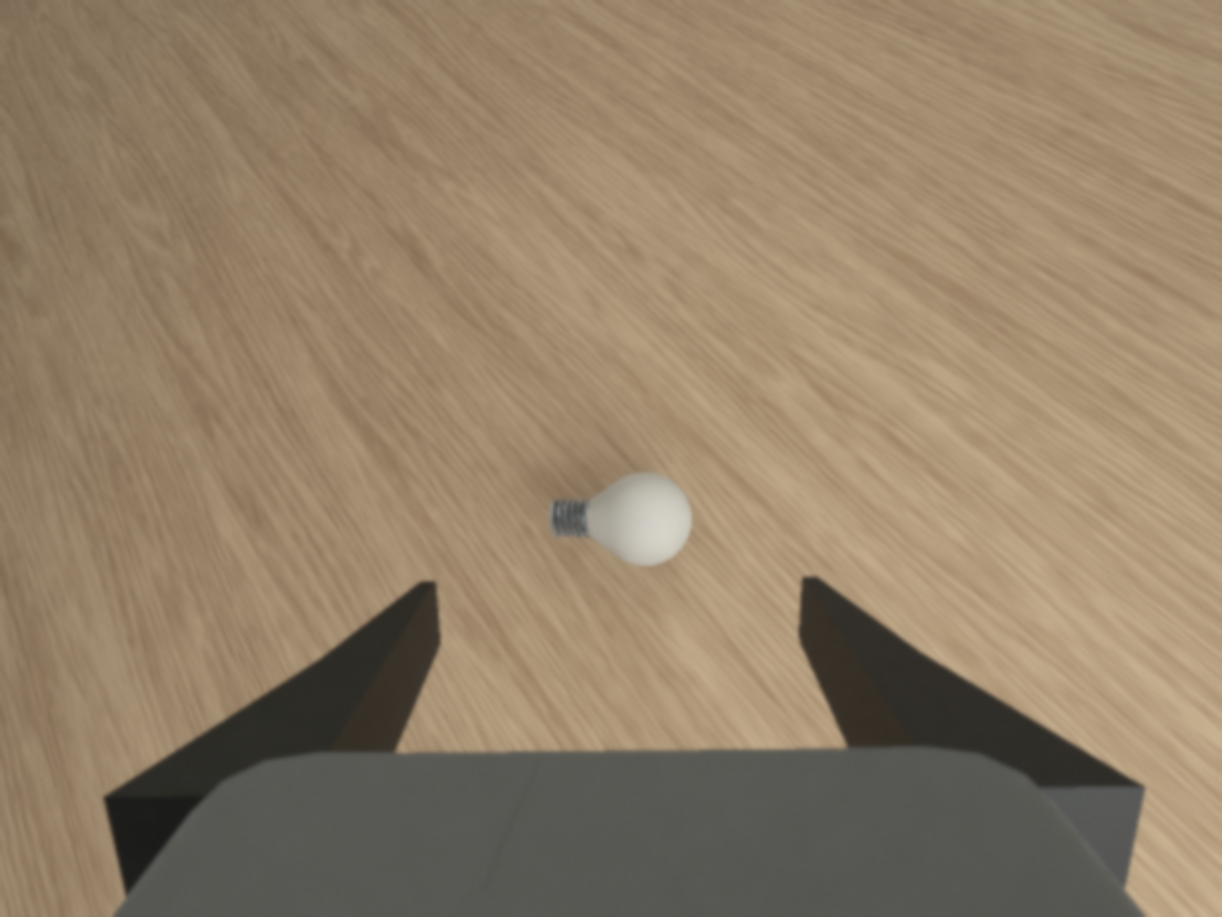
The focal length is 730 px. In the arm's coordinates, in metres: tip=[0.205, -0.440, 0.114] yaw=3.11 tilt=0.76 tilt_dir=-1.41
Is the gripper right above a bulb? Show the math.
Bulb: pixel (629, 518)
Where the gripper would land if lowered straight down: (682, 705)
Offset right in the picture: about -0.014 m
Offset up in the picture: about 0.066 m
Picture right, in the arm's axes = (cos(yaw), sin(yaw)) = (cos(3.11), sin(3.11)) = (-1.000, 0.032)
Picture up, in the arm's axes = (-sin(yaw), cos(yaw)) = (-0.032, -1.000)
Move = offset right * picture right + offset up * picture up = -0.014 * (-1.000, 0.032) + 0.066 * (-0.032, -1.000) = (0.012, -0.066) m
Goal = tip + move = (0.205, -0.440) + (0.012, -0.066) = (0.217, -0.506) m
Distance to move = sqrt(0.012^2 + (-0.066)^2) = 0.067 m
Lined up (within 0.02 m)? 0.067 >= 0.02, so no
